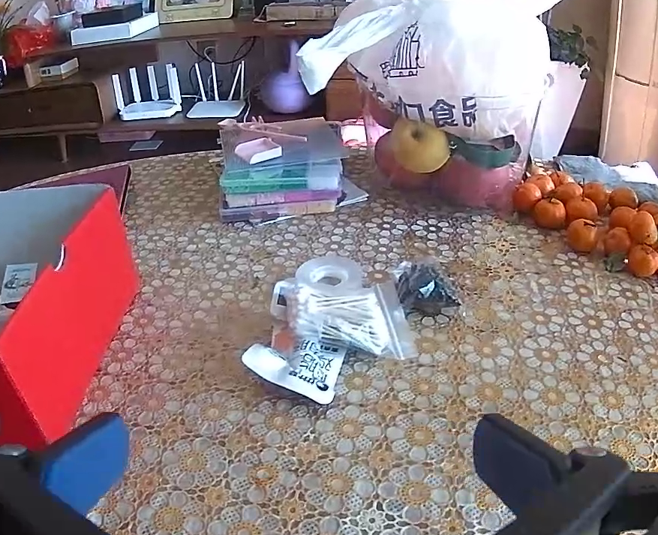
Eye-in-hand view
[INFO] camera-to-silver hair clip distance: no silver hair clip visible
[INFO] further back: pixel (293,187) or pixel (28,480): pixel (293,187)
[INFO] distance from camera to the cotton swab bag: 0.429 m
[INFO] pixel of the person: no person in this image
